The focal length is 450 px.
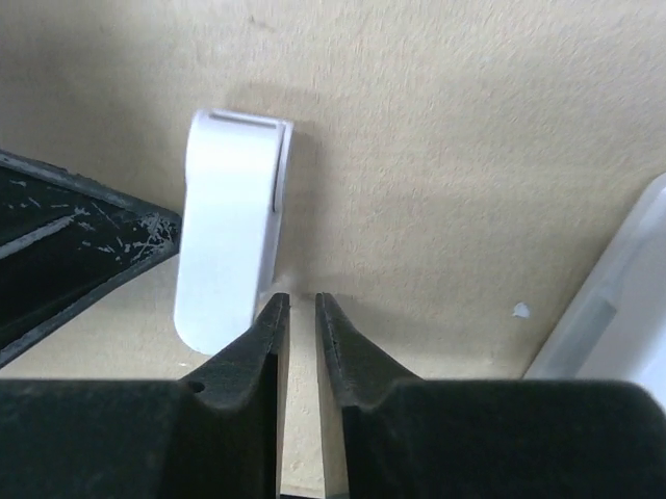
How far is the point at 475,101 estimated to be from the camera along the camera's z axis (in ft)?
0.445

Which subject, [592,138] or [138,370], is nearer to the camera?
[592,138]

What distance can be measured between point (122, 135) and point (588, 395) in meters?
0.151

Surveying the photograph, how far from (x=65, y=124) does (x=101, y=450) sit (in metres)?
0.149

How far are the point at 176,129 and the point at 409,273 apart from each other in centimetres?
9.1

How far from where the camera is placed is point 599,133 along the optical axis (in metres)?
0.136

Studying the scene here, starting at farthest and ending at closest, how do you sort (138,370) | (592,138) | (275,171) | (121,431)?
1. (138,370)
2. (592,138)
3. (275,171)
4. (121,431)

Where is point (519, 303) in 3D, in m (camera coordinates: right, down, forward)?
(0.063, 0.018, 0.155)

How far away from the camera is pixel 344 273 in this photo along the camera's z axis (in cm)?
15.7

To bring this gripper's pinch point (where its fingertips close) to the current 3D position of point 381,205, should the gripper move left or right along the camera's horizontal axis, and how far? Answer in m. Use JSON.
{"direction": "right", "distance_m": 0.026}

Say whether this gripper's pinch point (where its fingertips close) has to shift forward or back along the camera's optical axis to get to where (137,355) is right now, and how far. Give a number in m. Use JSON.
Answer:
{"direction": "forward", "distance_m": 0.026}

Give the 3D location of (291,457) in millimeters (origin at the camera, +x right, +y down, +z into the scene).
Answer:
(-17, 87, 186)

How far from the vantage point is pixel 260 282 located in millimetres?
123

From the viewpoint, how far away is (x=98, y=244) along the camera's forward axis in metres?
0.122

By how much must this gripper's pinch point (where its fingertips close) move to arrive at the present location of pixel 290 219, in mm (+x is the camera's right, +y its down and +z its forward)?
(-4, -28, 3)

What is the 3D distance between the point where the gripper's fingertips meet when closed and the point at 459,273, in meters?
0.053

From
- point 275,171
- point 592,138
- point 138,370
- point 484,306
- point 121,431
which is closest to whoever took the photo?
point 121,431

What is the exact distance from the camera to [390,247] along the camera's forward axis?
152mm

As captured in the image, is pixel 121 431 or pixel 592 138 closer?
pixel 121 431

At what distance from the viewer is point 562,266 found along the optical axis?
0.150 m

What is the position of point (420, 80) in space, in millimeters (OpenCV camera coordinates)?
(26, -50, 135)

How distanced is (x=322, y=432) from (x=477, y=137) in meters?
0.097

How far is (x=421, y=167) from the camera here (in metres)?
0.143

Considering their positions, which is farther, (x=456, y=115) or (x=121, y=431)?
(x=456, y=115)

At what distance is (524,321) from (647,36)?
9.0cm

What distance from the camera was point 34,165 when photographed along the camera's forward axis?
106 mm

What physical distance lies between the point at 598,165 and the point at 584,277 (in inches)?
1.42
